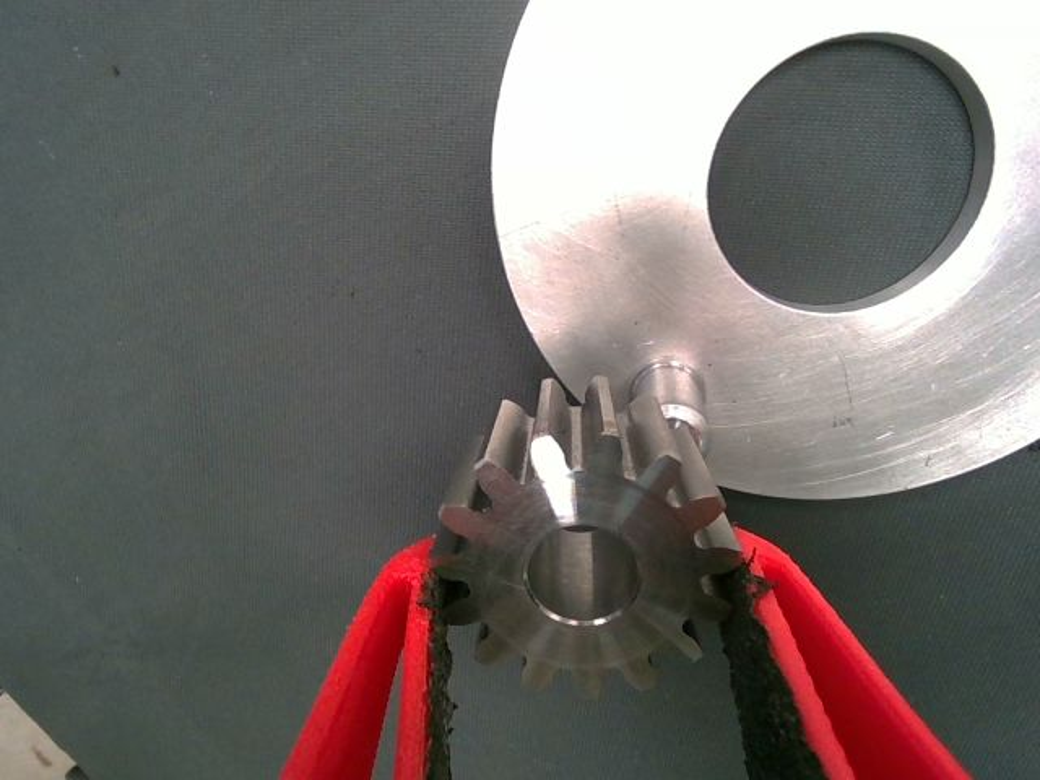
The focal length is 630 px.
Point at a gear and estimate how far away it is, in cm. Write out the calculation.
Position in the image: (587, 537)
Edges: (458, 474), (727, 609)
Size in the image = sqrt((727 - 458)^2 + (609 - 474)^2) = 301 px
Real size ≈ 4.0 cm
Depth = focal length * real size / size in the image = 630 * 4.0 / 301 = 8.4 cm
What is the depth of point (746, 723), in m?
0.076
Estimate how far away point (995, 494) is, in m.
0.139
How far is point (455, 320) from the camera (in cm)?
14.6
